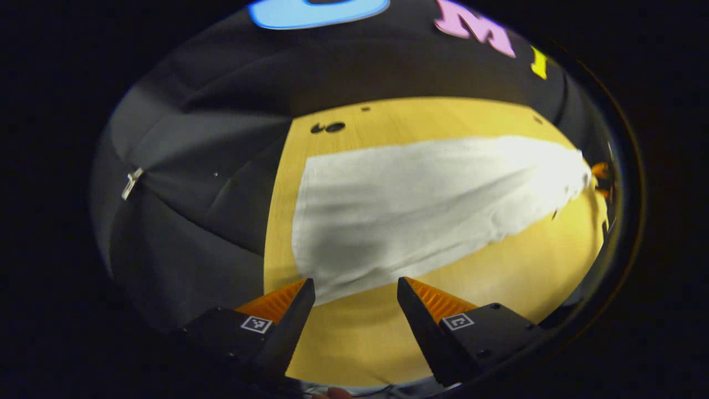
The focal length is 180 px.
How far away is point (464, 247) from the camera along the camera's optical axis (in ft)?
0.64

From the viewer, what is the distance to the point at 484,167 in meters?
0.26

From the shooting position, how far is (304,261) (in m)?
0.23

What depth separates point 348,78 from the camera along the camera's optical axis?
14.32 inches

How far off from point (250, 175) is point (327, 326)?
542 mm

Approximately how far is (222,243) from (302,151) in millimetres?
396

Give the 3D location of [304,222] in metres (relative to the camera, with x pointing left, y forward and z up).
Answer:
(0.077, 0.266, -0.035)

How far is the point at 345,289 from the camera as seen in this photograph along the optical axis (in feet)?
0.65

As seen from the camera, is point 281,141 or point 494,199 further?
point 281,141

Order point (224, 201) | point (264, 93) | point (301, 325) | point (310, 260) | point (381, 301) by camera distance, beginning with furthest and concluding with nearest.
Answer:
point (224, 201)
point (264, 93)
point (310, 260)
point (381, 301)
point (301, 325)

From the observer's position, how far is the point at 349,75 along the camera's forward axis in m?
0.35

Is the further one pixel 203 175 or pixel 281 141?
pixel 281 141

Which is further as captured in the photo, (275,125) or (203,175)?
(275,125)

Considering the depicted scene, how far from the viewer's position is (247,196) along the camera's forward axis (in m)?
0.50

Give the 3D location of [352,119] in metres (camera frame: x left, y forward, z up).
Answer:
(0.006, 0.444, 0.263)

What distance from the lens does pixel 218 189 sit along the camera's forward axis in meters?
0.46

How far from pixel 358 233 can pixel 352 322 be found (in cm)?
13.7

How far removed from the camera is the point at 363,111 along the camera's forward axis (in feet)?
1.52

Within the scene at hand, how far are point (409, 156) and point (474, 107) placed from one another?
0.42 meters

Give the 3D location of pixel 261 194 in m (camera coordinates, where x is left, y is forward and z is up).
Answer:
(0.302, 0.523, 0.031)

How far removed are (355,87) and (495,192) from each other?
45.8 cm

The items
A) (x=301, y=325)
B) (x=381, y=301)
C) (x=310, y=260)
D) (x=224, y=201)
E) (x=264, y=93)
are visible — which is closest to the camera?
(x=301, y=325)

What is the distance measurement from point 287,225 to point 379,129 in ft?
1.02
